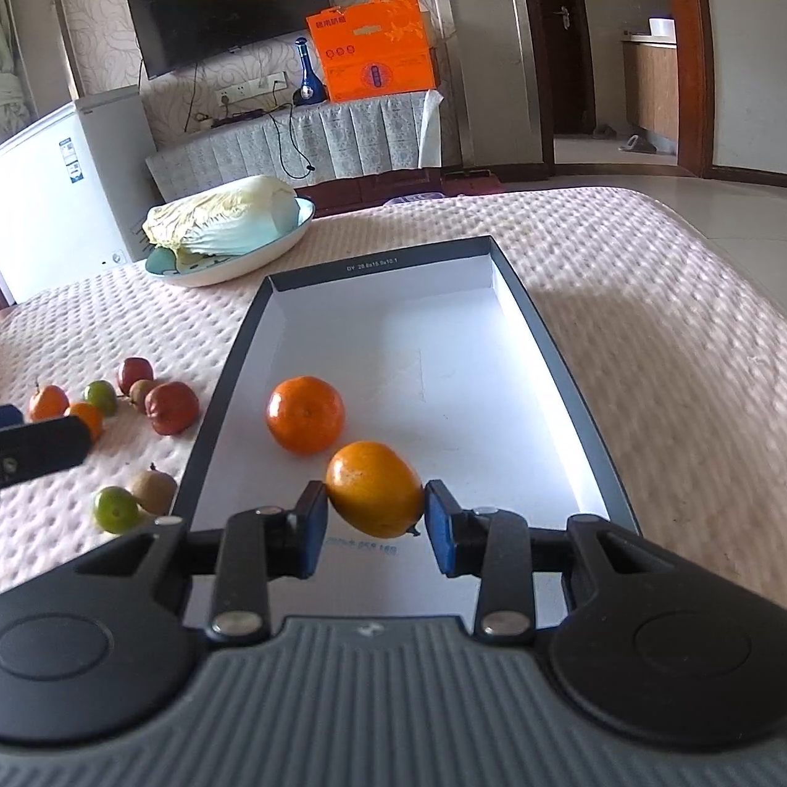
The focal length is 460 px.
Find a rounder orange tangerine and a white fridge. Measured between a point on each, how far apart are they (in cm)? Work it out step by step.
Rounder orange tangerine: at (305, 415), depth ≈ 21.9 cm
White fridge: at (45, 202), depth ≈ 147.6 cm
Gap across the image ≈ 155.2 cm
Depth gap = 147.6 − 21.9 = 125.7 cm
Distance = √(gap across the image² + depth gap²) = √(155.2² + 125.7²) = 199.7 cm
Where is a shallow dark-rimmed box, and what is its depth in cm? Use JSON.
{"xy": [549, 346], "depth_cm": 21.1}
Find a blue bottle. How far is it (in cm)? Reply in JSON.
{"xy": [307, 73], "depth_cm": 160.6}
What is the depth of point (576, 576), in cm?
7.3
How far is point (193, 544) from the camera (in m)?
0.083
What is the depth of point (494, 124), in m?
1.802
